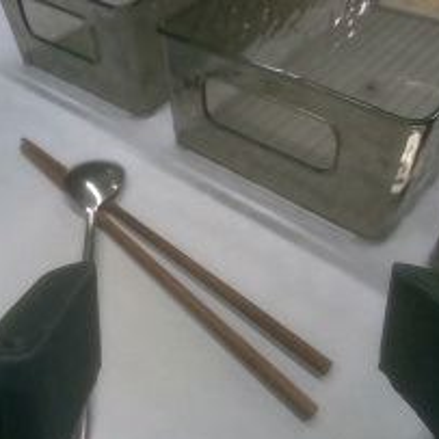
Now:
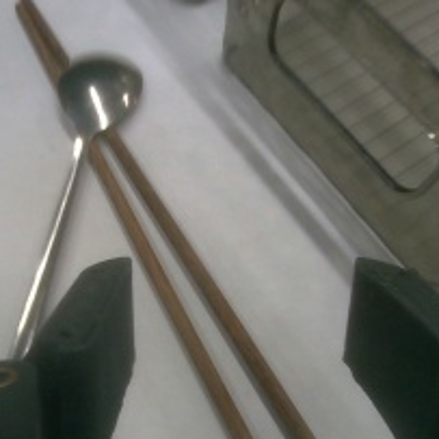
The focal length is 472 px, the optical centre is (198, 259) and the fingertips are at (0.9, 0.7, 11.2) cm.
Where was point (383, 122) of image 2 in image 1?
[297, 137]
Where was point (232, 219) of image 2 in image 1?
[214, 235]
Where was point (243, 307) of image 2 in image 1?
[241, 286]
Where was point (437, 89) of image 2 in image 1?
[322, 96]
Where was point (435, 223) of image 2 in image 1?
[350, 185]
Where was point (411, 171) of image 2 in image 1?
[324, 157]
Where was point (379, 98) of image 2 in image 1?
[290, 126]
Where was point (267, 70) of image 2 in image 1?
[211, 135]
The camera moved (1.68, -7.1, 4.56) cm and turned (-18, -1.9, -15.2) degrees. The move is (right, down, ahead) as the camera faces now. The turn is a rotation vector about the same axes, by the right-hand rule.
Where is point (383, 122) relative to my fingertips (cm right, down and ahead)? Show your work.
Same point in image 1: (297, 137)
Lens distortion: small
Corrected for the turn = (297, 137) rotated by (18, 1.9, 15.2) degrees = (382, -2)
Shift in y = -2 - 122 = -124 px
Pixels from centre = -2 - 259 = -261 px
Depth = (focal length * move down - pixels from centre * move ahead) / shift = (472 * (-7.1) - (-261) * 4.56) / (-124) = (-3351.2 - (-1190.16)) / (-124) = -2161.04 / (-124) = 17.4 cm
Right of the camera = (x - centre x) * depth / focal length = (383 - 198) * 17.4 / 472 = 6.8 cm
Down from the camera = (y - centre y) * depth / focal length = (122 - 259) * 17.4 / 472 = -5.1 cm
Offset = (right, down, depth) - fingertips = (6.8, -5.1, 17.4) - (0.9, 0.7, 11.2) = (5.9, -5.8, 6.2) cm
Between the fingers? no
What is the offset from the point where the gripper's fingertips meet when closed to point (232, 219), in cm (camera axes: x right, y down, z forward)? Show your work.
Same point in image 1: (214, 235)
Lens distortion: small
Corrected for the turn = (214, 235) rotated by (18, 1.9, 15.2) degrees = (258, 88)
Shift in y = 88 - 219 = -131 px
Pixels from centre = 88 - 259 = -171 px
Depth = (focal length * move down - pixels from centre * move ahead) / shift = (472 * (-7.1) - (-171) * 4.56) / (-131) = (-3351.2 - (-779.76)) / (-131) = -2571.44 / (-131) = 19.6 cm
Right of the camera = (x - centre x) * depth / focal length = (232 - 198) * 19.6 / 472 = 1.4 cm
Down from the camera = (y - centre y) * depth / focal length = (219 - 259) * 19.6 / 472 = -1.7 cm
Offset = (right, down, depth) - fingertips = (1.4, -1.7, 19.6) - (0.9, 0.7, 11.2) = (0.5, -2.4, 8.4) cm
Between the fingers? no
